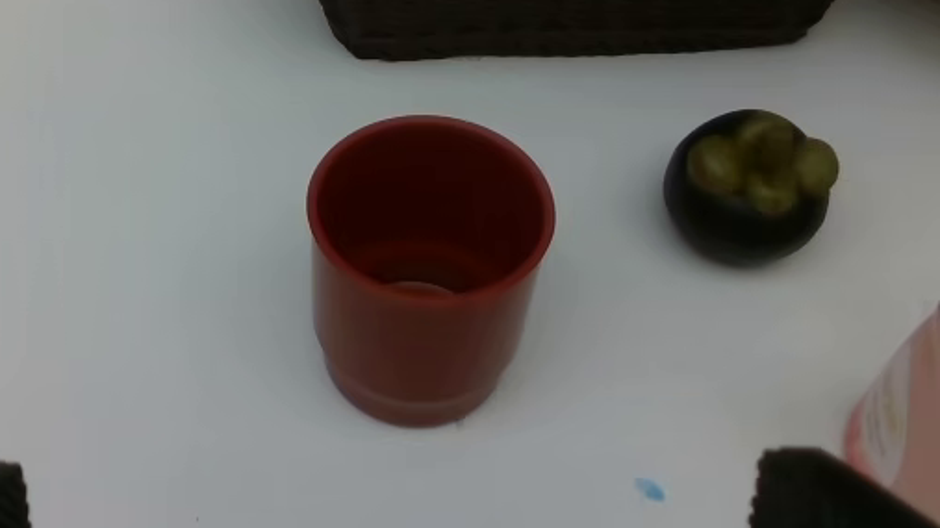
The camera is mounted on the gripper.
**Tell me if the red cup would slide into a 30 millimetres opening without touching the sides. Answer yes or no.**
No.

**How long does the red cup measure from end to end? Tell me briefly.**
My estimate is 110 millimetres.

